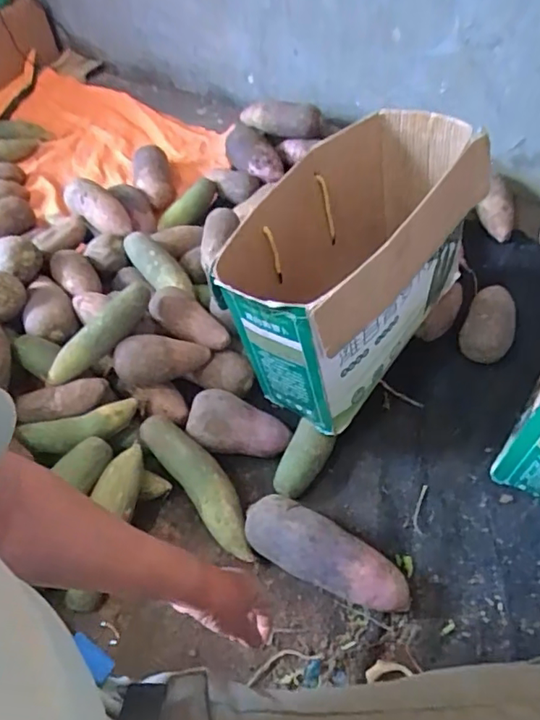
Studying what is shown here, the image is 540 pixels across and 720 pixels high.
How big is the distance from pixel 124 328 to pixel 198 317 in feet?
0.37

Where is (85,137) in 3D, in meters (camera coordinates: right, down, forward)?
(-0.413, -0.499, 1.251)

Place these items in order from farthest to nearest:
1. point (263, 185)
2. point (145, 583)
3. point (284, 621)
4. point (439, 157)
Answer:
point (263, 185) → point (439, 157) → point (284, 621) → point (145, 583)

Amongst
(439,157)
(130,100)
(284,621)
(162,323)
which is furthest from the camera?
(130,100)

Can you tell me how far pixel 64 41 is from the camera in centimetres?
126.9

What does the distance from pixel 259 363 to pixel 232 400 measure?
0.10 meters

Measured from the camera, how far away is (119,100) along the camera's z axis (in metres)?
1.23

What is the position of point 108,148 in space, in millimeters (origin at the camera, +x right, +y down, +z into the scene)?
(-348, -453, 1199)

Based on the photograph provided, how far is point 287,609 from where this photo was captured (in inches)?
27.63

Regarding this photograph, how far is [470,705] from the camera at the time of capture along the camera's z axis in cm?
31.7

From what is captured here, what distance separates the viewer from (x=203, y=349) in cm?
83.0

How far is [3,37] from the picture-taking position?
117.9cm

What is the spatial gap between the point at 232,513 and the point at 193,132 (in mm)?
813

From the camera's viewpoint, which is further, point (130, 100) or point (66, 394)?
point (130, 100)

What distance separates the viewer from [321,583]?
0.68 metres

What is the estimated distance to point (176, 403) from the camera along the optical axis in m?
0.83

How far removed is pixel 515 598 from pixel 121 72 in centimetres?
128.3

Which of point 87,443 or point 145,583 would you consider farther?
point 87,443

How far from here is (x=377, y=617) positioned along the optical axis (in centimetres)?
68.9

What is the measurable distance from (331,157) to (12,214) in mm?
650

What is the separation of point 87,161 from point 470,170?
0.81 m

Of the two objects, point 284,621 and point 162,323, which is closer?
point 284,621

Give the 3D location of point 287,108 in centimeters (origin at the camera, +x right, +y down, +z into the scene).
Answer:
(3.2, -46.8, 103.8)
